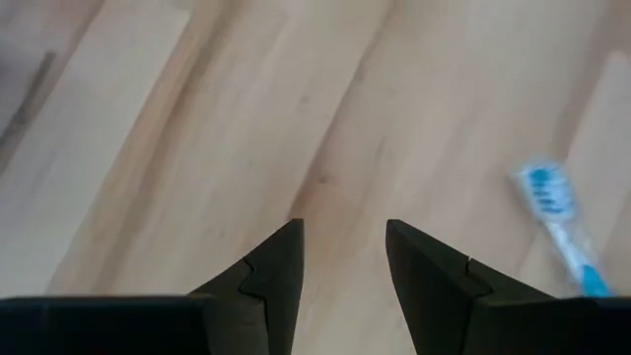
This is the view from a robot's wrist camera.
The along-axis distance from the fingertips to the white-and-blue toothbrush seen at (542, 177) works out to 2.7 in.
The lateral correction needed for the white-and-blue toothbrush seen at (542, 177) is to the right.
